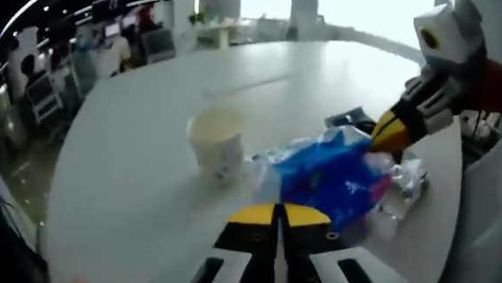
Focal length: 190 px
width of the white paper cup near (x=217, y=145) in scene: 57 millimeters.
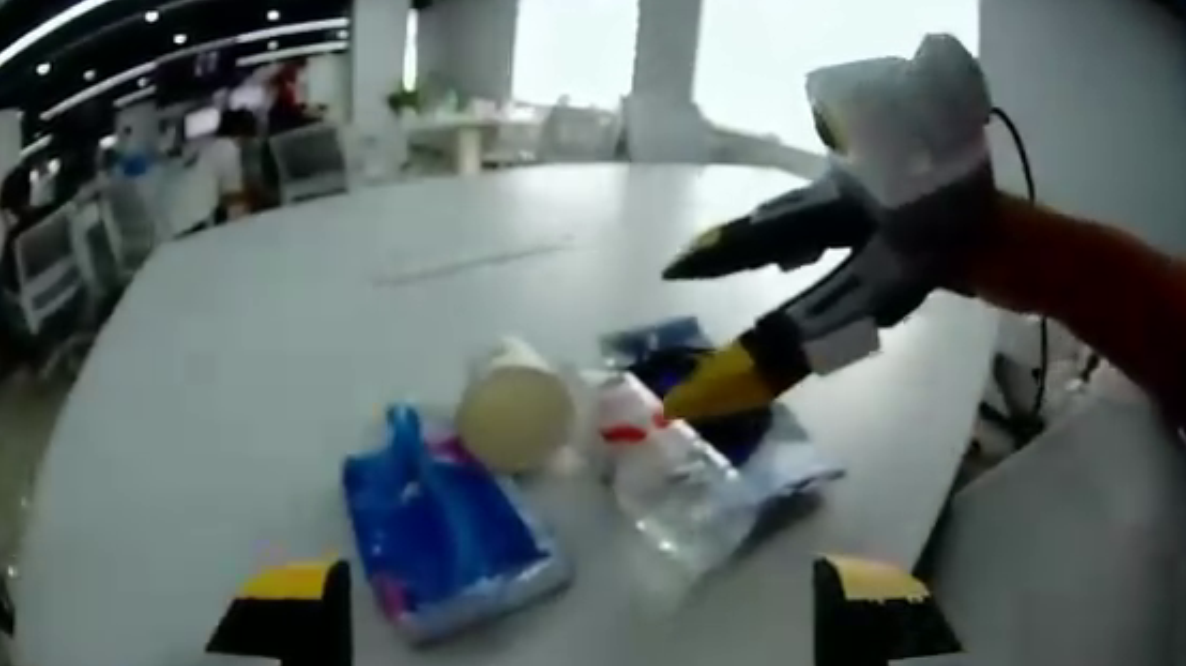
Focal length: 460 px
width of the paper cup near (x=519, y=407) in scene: 74 millimeters.
